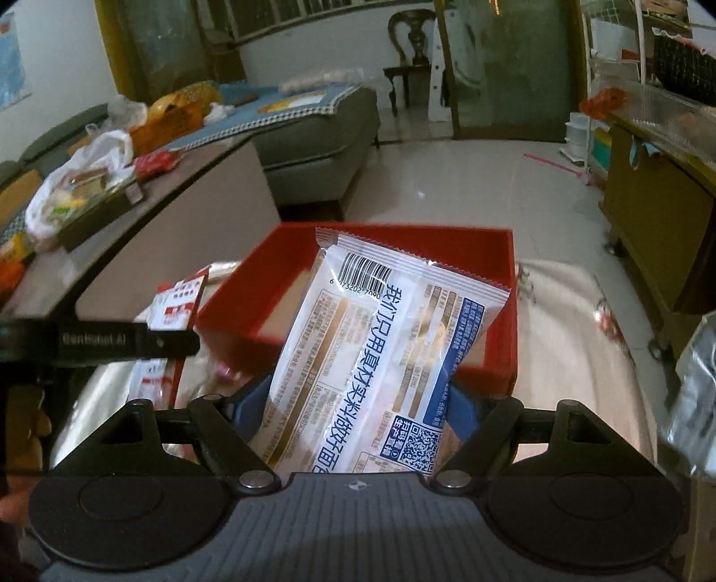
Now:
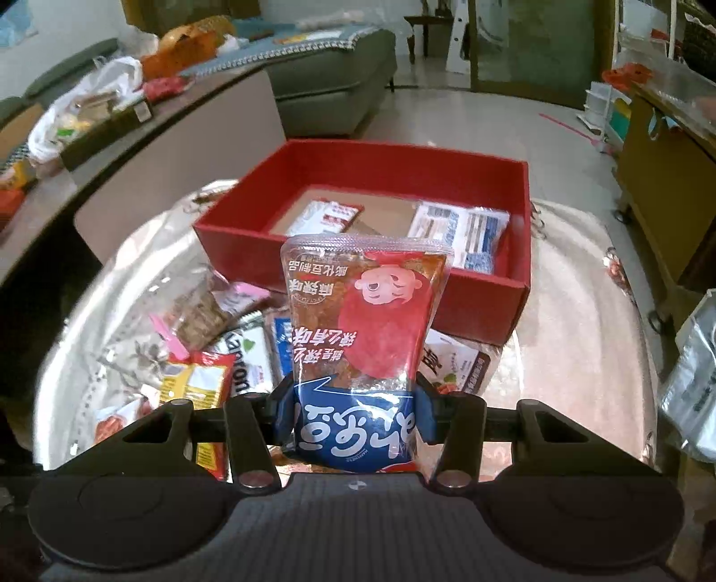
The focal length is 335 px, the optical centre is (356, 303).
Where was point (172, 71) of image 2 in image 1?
[162, 142]
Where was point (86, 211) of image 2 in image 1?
[87, 296]
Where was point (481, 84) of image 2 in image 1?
[463, 130]
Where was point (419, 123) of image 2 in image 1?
[407, 178]
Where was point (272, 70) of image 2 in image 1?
[259, 141]
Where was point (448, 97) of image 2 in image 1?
[433, 148]
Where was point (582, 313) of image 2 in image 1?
[574, 375]
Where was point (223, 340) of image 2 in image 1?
hidden
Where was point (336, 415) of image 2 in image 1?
hidden
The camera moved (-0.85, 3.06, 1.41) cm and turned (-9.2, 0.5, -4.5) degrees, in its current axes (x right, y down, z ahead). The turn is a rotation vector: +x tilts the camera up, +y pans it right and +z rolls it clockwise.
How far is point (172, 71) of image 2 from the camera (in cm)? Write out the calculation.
In image 1: (162, 142)
Lens distortion: too large to triangulate
Depth by eye ≈ 84.9 cm
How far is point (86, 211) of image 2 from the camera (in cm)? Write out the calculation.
In image 1: (87, 296)
Lens distortion: too large to triangulate
Depth by eye ≈ 33.0 cm
